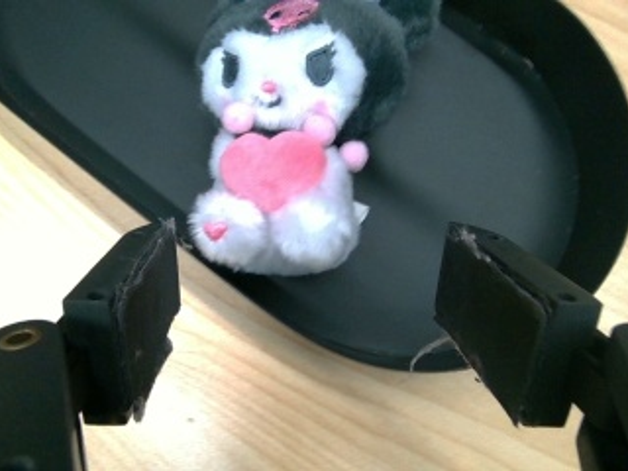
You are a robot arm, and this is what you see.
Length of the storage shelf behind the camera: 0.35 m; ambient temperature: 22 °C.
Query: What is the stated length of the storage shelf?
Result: 0.35 m
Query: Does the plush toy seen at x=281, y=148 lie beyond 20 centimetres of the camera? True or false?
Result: false
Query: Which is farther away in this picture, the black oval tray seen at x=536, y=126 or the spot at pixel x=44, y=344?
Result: the black oval tray seen at x=536, y=126
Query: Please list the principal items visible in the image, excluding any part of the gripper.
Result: Plush toy, black tray, wooden table
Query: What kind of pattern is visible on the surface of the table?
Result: Light wood grain
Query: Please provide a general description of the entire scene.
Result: A white and black plush character holding a pink heart rests in a black tray with rounded ends. The tray sits on a light wooden surface. The two dark jaws of a gripper extend into view from the left and right sides.
